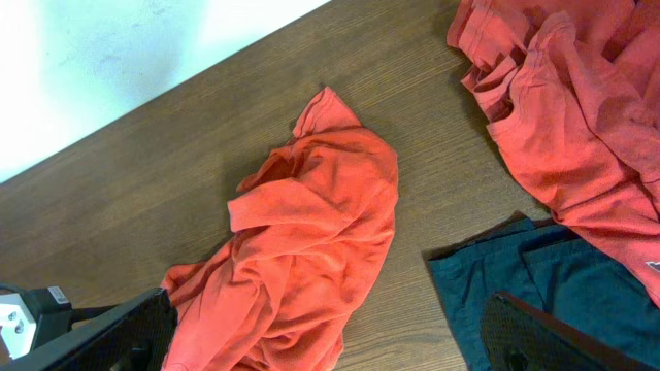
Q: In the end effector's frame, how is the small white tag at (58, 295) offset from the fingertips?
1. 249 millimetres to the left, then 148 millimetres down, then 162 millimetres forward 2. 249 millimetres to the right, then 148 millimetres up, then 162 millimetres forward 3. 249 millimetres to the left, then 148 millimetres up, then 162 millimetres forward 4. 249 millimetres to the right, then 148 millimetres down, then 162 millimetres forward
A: 1. 249 millimetres to the left, then 148 millimetres down, then 162 millimetres forward
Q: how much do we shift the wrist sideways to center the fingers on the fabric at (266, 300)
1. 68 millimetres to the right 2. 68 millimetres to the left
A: 2. 68 millimetres to the left
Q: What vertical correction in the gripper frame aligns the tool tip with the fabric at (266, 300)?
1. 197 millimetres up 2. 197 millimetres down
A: 2. 197 millimetres down
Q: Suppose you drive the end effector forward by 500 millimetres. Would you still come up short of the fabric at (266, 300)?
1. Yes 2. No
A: 2. No
